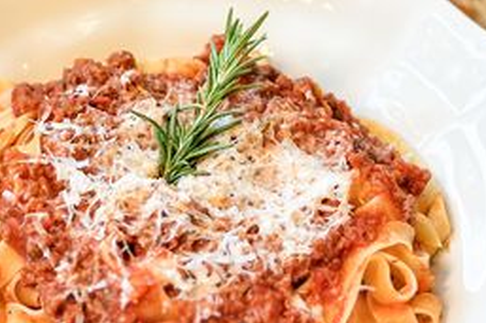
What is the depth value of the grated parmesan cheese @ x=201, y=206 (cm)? 72.4 centimeters, roughly.
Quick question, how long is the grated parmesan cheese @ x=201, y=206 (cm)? I make the grated parmesan cheese @ x=201, y=206 about 10.2 centimeters.
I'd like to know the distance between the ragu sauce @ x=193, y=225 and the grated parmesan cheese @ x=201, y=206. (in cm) Around 0.8 centimeters.
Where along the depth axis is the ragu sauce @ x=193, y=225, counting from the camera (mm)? I'd estimate 718 millimeters.
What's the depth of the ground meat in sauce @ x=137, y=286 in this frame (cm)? It's about 69.9 centimeters away.
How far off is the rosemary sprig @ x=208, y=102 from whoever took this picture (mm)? It's 748 millimeters away.
